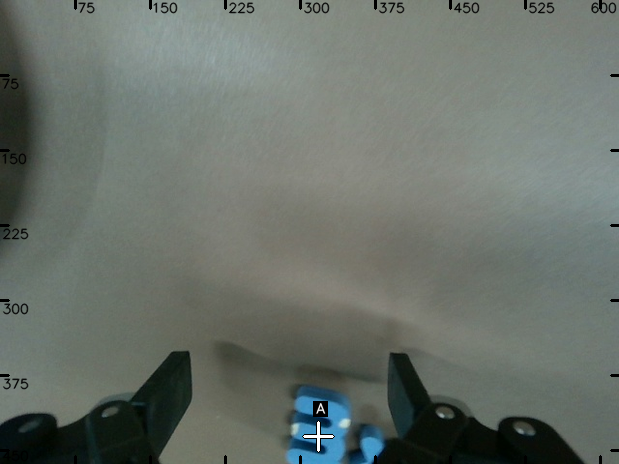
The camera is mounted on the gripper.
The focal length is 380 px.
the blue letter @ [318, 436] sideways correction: 1.3 centimetres right.
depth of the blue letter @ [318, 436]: 15.9 centimetres.
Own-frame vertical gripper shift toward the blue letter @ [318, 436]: Down.
